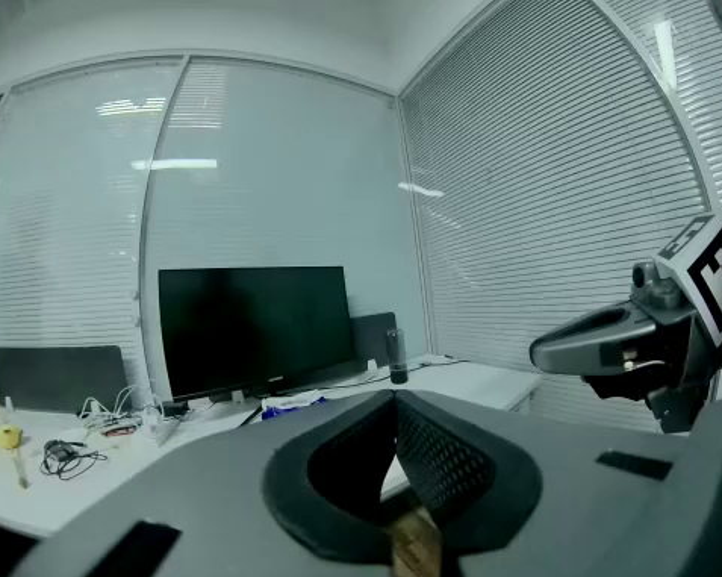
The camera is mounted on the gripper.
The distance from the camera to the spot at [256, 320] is 27.6 inches.
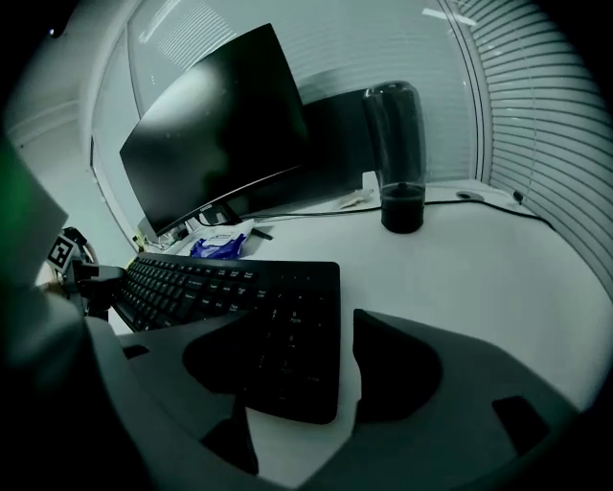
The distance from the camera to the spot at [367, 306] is 5.4 inches.
